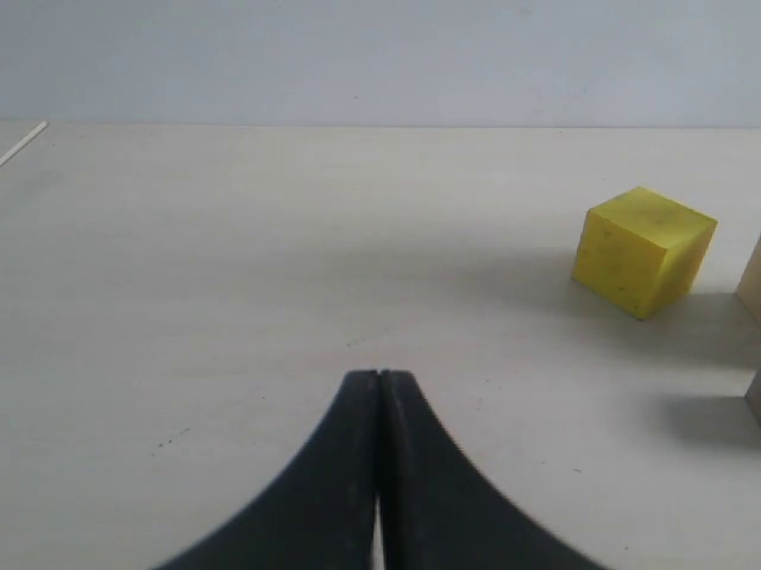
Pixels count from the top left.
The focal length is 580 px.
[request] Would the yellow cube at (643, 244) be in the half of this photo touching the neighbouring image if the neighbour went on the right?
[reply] yes
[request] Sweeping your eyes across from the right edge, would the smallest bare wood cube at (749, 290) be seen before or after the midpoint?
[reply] before
